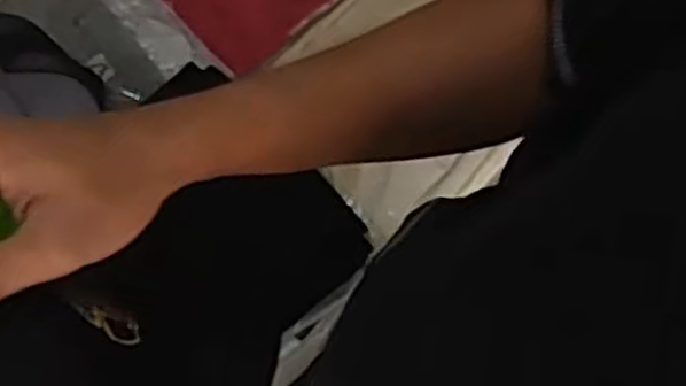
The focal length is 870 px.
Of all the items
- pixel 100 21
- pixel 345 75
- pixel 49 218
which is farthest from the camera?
pixel 100 21

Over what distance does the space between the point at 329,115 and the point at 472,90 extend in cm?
7.6

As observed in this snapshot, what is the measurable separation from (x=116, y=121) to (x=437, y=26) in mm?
174

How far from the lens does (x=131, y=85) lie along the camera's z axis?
3.406 ft

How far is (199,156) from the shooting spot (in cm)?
38.7

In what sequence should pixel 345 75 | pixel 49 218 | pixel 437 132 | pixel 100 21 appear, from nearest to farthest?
1. pixel 49 218
2. pixel 345 75
3. pixel 437 132
4. pixel 100 21

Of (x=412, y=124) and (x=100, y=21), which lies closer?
(x=412, y=124)

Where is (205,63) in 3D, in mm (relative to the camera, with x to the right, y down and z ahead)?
(-169, -160, 1057)

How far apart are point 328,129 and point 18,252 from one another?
0.523ft

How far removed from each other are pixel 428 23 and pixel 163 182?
0.541 feet

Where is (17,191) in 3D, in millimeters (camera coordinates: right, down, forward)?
(-135, 0, 346)

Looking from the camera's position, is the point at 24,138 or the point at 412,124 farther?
the point at 412,124

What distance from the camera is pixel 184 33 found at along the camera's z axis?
1.065 m

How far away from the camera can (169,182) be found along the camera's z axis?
37.9cm

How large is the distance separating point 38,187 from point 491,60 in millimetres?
226

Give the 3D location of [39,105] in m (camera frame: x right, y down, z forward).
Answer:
(-0.314, -0.090, 0.863)

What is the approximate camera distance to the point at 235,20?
43.22 inches

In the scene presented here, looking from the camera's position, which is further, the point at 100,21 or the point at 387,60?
the point at 100,21

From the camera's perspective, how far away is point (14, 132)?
1.160ft

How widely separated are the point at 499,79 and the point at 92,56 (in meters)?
0.704

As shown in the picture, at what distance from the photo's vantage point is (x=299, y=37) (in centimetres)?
109.4

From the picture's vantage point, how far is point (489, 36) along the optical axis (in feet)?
1.446

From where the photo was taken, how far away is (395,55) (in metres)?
0.433
